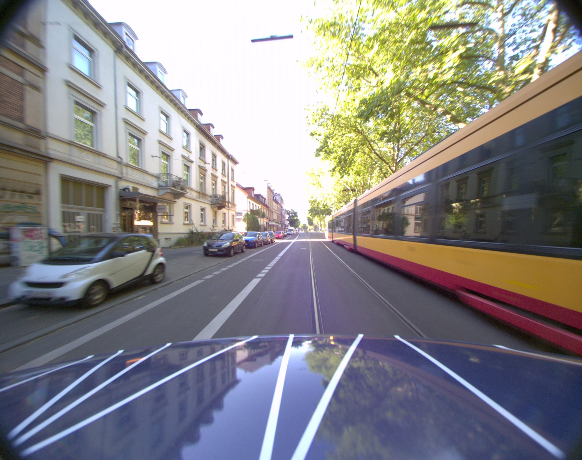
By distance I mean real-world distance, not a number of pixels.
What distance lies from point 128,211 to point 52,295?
1062 centimetres

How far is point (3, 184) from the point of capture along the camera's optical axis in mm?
7154

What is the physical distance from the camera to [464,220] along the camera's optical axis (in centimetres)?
340

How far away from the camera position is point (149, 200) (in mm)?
12922

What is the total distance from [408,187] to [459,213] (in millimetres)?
2169

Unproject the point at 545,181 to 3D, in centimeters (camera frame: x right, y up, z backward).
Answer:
(503, 101, -406)

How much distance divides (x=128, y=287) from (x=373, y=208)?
8.38m

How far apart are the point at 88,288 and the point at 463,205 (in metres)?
7.33

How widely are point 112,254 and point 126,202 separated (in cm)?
840

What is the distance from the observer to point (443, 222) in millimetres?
5434

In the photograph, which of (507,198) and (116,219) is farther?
(116,219)

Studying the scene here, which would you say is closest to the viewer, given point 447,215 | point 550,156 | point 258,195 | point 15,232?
point 550,156

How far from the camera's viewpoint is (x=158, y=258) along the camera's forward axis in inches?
249

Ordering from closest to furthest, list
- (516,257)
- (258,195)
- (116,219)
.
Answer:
(516,257) → (116,219) → (258,195)

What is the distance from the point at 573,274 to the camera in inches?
77.5

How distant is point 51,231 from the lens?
855 cm

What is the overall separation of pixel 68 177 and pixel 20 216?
8.12 ft

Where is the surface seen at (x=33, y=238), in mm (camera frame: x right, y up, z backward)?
(-9576, -232, -7564)

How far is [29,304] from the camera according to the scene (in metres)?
3.82

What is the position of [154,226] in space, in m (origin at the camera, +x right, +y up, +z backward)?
(-9.84, 0.40, -14.58)

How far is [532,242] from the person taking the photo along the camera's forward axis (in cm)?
248

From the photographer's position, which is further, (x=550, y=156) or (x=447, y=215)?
(x=447, y=215)
